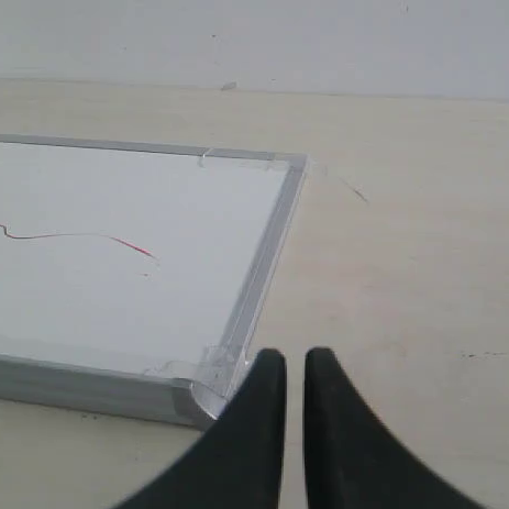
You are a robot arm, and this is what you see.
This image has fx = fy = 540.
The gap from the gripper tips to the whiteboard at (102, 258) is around 33.1 cm.
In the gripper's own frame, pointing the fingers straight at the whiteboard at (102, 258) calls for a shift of 14.9 cm to the left and 8.2 cm down.
